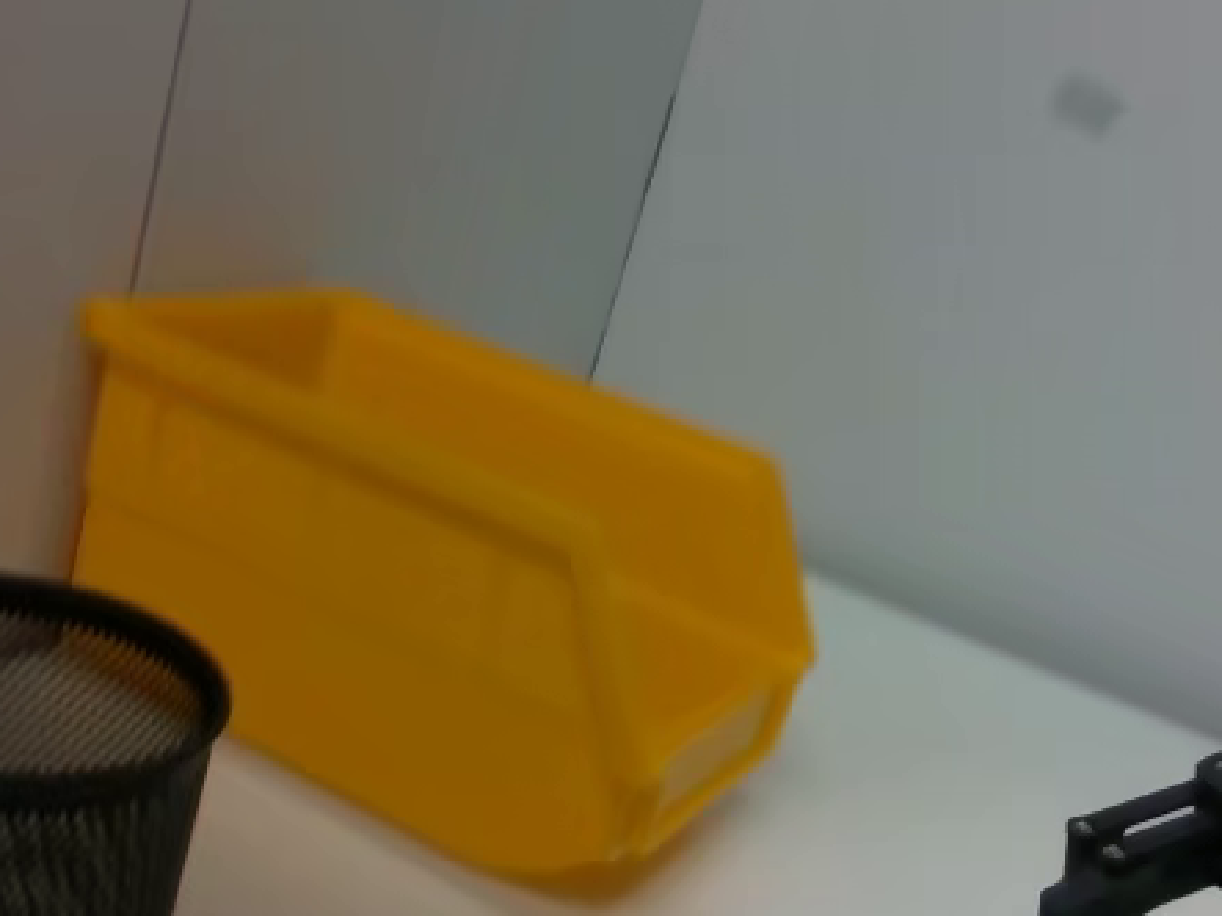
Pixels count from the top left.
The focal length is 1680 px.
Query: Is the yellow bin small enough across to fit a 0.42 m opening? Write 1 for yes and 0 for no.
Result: 1
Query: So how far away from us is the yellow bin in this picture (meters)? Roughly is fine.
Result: 0.46 m
